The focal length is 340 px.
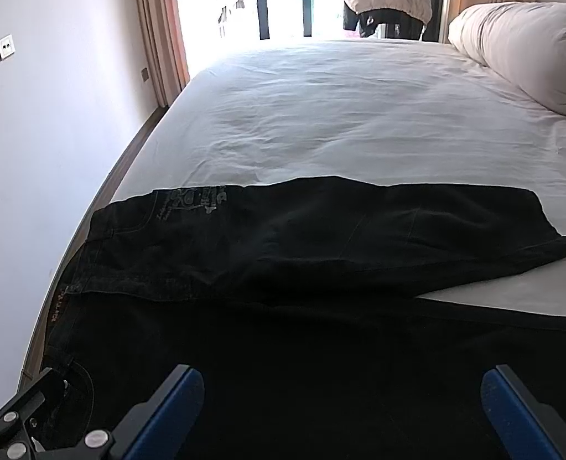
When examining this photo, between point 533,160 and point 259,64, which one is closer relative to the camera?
point 533,160

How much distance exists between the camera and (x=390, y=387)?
0.791 ft

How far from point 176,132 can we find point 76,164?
165.9 cm

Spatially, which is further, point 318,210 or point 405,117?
point 405,117

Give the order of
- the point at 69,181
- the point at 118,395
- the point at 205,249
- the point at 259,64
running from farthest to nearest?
the point at 69,181
the point at 259,64
the point at 205,249
the point at 118,395

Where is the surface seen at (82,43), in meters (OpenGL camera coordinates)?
(-1.389, 1.282, -1.790)

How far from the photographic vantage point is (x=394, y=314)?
0.290m

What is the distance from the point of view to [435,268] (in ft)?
1.056

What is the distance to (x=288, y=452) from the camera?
211 millimetres

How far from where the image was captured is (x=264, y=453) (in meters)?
0.213

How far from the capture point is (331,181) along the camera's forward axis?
17.47 inches

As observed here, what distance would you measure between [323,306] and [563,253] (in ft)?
1.067

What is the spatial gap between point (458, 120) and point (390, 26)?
83.03 inches

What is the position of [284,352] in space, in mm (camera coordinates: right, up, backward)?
(0, -101, -275)

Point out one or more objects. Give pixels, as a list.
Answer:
- rolled beige duvet (557, 57)

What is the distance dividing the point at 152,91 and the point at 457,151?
3241mm

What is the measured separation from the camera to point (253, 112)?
730 millimetres

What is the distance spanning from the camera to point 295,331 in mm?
286
